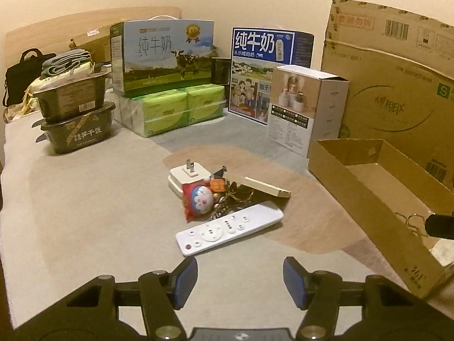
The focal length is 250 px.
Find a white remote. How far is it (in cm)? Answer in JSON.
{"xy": [211, 234], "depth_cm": 31.0}
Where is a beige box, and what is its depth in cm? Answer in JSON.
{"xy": [307, 100], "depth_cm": 47.0}
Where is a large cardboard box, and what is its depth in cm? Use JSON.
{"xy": [413, 70], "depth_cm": 38.3}
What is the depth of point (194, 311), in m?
0.235
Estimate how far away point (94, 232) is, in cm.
30.6
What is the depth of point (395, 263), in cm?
28.8
